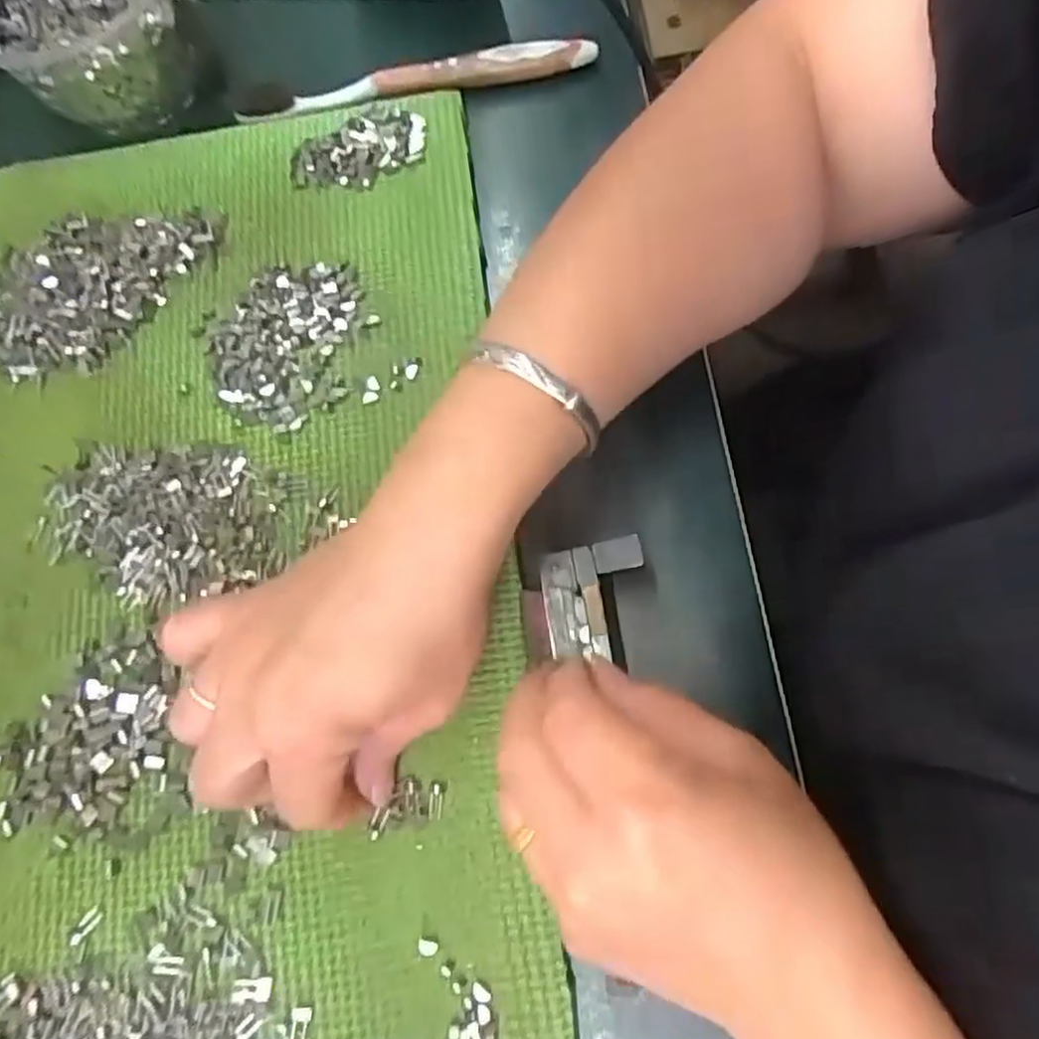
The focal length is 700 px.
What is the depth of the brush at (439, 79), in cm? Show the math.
Edge pixels: (236, 112), (599, 49)
True size across the view ≈ 18.3 cm
Size in pixels = √((599 − 236)² + (112 − 49)²) = 368 px
Distance = focal length × true size ÷ size in pixels = 700 × 18.3 ÷ 368 = 34.8 cm
